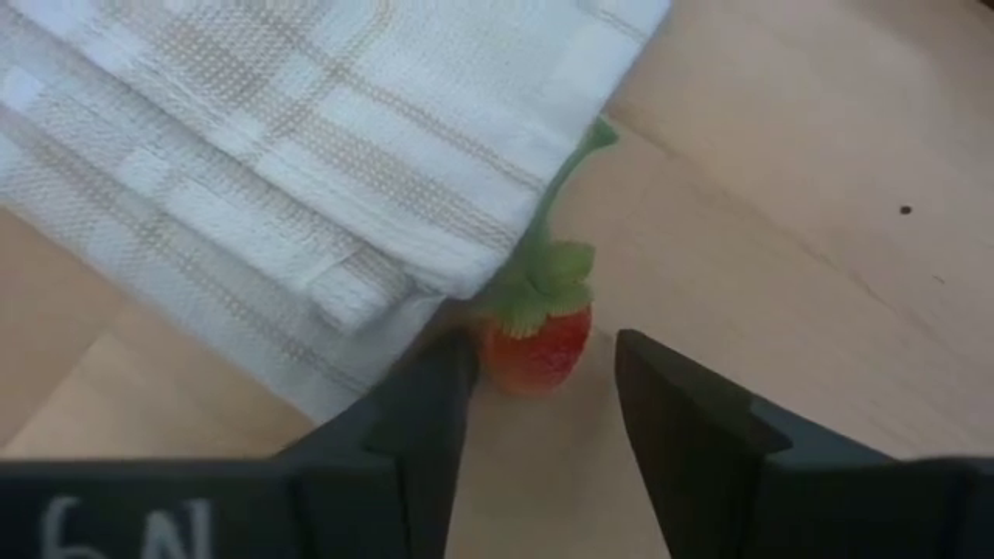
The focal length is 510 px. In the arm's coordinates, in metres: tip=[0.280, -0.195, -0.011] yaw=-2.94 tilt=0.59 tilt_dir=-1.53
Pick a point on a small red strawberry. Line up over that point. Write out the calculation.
Small red strawberry: pixel (535, 350)
Going straight down, the gripper lands at: (541, 363)
Gap right in the image ≈ -0.004 m
Gap up in the image ≈ 0.002 m
Image right, in the arm's axes = (cos(yaw), sin(yaw)) = (cos(-2.94), sin(-2.94)) = (-0.980, -0.200)
Image up, in the arm's axes = (-sin(yaw), cos(yaw)) = (0.200, -0.980)
Move = gap right × image right + gap up × image up = -0.004 × (-0.980, -0.200) + 0.002 × (0.200, -0.980) = (0.004, -0.001) m
Goal = tip + move = (0.280, -0.195) + (0.004, -0.001) = (0.284, -0.196) m
Distance to move = √(0.004² + (-0.001)²) = 0.004 m
Lined up before moving (within 0.02 m)? 0.004 < 0.02, so yes
